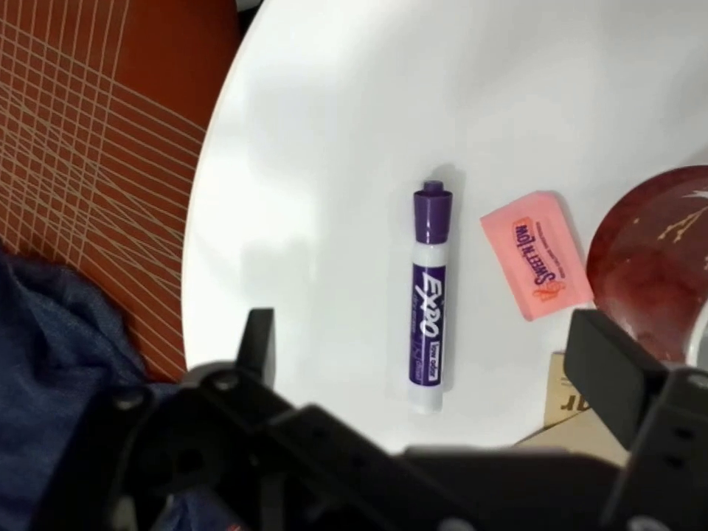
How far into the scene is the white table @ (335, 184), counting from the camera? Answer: 25.8 centimeters
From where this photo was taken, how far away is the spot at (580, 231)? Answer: 27.1 centimeters
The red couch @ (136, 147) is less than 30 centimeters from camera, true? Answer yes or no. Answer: no
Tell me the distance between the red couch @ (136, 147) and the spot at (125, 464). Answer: 47.8 centimeters
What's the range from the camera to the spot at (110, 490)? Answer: 8.2 centimeters
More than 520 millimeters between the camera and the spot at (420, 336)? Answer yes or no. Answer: no
